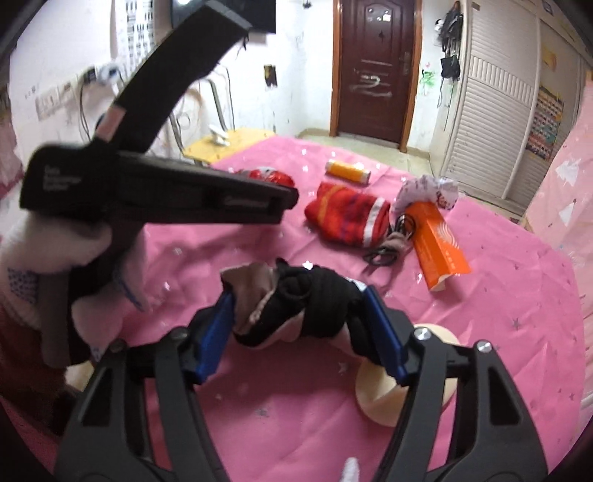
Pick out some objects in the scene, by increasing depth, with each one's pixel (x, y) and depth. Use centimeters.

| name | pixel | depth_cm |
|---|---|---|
| beige round disc | [378, 396] | 9.5 |
| orange box | [440, 257] | 16.1 |
| black bundled cord | [383, 255] | 18.3 |
| white patterned cloth | [443, 192] | 19.0 |
| red striped sock | [345, 214] | 20.5 |
| yellow cylindrical tube | [340, 169] | 27.6 |

